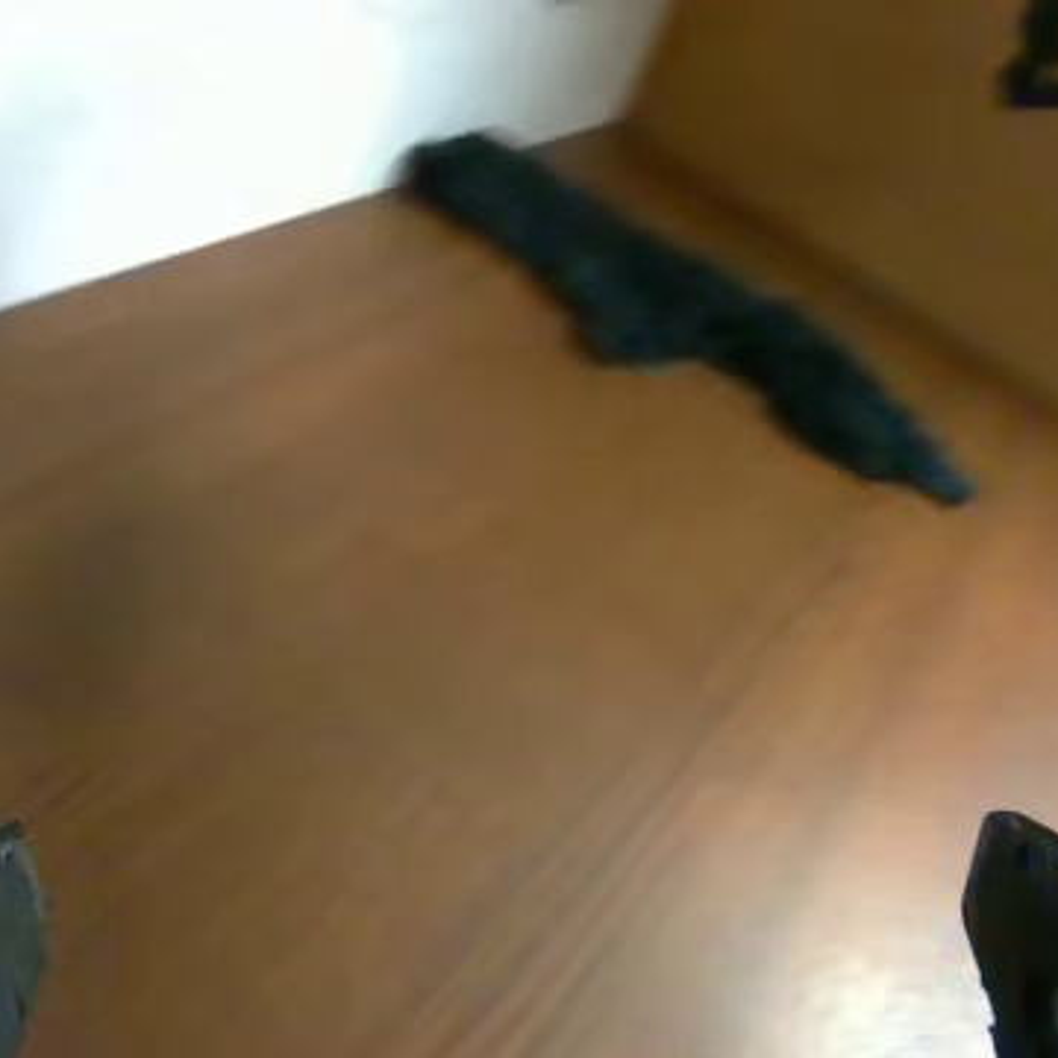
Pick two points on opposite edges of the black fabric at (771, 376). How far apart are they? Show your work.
True span ~ 46.6 cm
Endpoints: (410, 170), (969, 489)
Apparent span = sqrt((969 - 410)**2 + (489 - 170)**2) = 644 px
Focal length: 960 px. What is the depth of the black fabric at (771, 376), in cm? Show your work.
Depth = focal length * true span / apparent span = 960 * 46.6 / 644 = 69.5 cm
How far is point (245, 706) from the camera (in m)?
0.379
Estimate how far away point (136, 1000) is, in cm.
29.8
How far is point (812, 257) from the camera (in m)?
0.878
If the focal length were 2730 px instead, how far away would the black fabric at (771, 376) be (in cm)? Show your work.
Depth = focal length * true span / apparent span = 2730 * 46.6 / 644 = 197.5 cm
